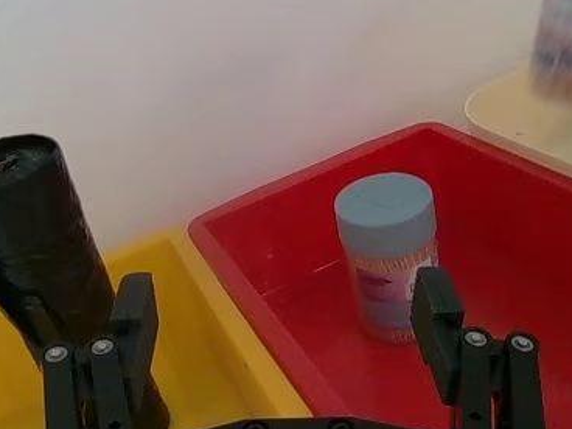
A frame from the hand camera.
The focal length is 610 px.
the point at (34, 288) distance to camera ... 0.24 m
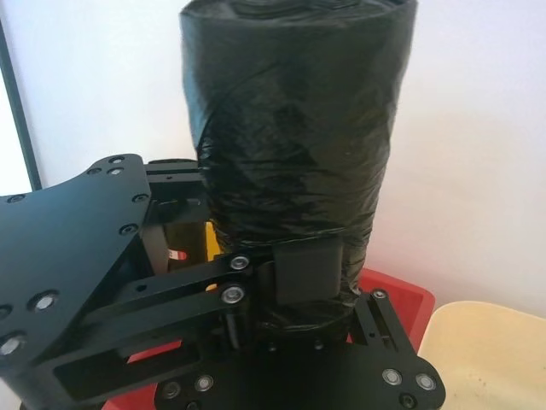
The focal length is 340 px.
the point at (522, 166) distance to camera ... 0.27 m
